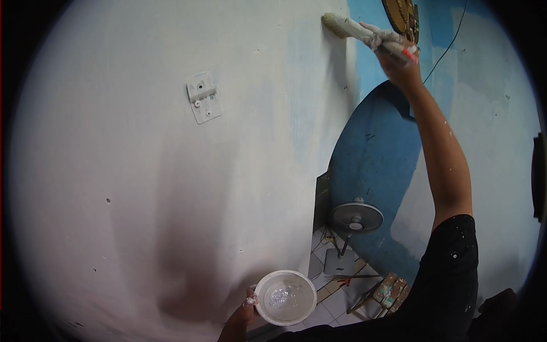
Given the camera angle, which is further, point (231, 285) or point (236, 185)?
point (231, 285)

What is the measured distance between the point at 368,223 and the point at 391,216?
1.317 ft

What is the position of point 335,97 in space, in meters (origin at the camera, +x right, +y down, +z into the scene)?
(0.122, -0.167, 0.326)

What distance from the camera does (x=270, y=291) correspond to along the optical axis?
458mm

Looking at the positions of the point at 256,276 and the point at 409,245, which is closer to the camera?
the point at 256,276

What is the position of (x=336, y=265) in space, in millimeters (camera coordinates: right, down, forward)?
(691, 1029, 1788)

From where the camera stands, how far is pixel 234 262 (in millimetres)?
414

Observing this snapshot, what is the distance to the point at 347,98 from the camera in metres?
0.344

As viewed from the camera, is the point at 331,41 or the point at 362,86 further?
the point at 362,86

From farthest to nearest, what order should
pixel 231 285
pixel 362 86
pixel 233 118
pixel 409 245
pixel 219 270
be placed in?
pixel 409 245
pixel 231 285
pixel 219 270
pixel 362 86
pixel 233 118

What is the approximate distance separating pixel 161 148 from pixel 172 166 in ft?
0.109

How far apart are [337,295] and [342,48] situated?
2.036m

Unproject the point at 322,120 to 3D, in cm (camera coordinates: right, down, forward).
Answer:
(9.3, -11.8, 34.0)

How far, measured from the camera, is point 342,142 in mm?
1555

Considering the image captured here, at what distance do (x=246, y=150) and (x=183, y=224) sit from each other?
0.583ft

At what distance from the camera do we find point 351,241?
6.391ft

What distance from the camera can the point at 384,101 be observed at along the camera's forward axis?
3.445 ft

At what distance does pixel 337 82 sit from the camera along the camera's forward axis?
0.310m

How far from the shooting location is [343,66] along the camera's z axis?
29.5cm

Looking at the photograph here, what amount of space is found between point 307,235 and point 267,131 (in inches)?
14.54

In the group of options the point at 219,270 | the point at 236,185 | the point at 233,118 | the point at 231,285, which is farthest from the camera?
the point at 231,285

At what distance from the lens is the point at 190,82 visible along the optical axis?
18.3 cm

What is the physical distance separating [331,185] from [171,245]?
5.881 ft
